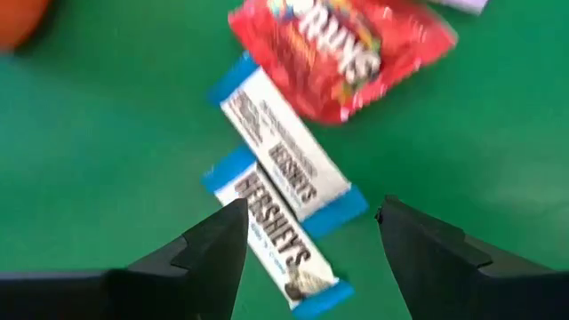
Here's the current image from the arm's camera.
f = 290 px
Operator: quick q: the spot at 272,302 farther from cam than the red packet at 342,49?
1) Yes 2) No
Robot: 1
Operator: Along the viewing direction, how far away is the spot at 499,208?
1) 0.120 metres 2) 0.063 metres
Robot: 1
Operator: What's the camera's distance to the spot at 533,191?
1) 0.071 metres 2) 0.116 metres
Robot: 2
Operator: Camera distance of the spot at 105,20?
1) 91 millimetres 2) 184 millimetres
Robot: 2
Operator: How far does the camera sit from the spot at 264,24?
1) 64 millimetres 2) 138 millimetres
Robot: 2
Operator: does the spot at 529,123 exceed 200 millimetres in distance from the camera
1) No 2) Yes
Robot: 1
